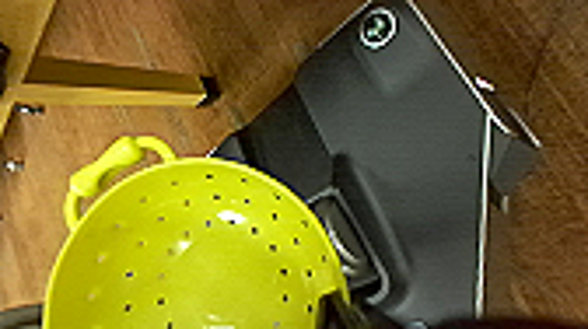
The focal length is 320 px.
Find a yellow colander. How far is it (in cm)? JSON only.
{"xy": [197, 250], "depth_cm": 15.0}
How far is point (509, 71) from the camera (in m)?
0.618
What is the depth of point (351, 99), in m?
0.512
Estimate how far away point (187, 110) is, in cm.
120.0
